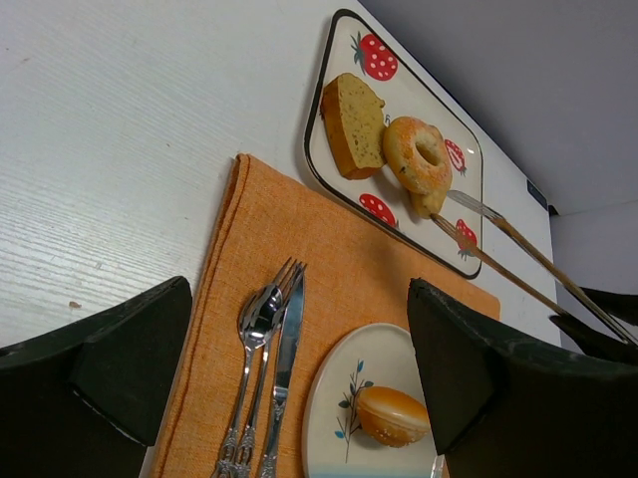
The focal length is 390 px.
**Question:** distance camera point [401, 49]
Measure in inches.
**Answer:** 23.1 in

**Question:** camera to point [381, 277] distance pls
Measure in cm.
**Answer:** 43.7 cm

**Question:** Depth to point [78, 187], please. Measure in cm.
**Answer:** 26.5 cm

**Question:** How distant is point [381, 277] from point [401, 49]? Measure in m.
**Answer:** 0.369 m

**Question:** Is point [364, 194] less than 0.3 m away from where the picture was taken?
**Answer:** nope

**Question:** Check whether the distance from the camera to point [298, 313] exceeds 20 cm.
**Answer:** yep

